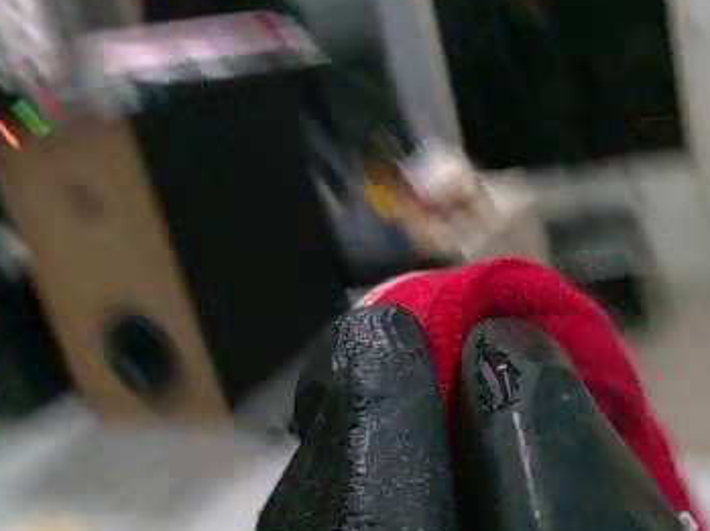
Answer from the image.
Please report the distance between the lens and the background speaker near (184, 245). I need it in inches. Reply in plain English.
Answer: The background speaker near (184, 245) has a depth from the camera of 31.0 in.
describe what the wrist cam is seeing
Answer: Two dark gripper fingers are at the bottom, with red fabric at their tips. Behind them is a blurry, cluttered room with a boxy speaker-like cabinet on the left, with a wood-coloured front and a black side. There's a dark rectangular panel with a pale surround at the upper right.
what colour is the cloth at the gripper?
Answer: red
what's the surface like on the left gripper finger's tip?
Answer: rough, wrinkled and cracked-looking
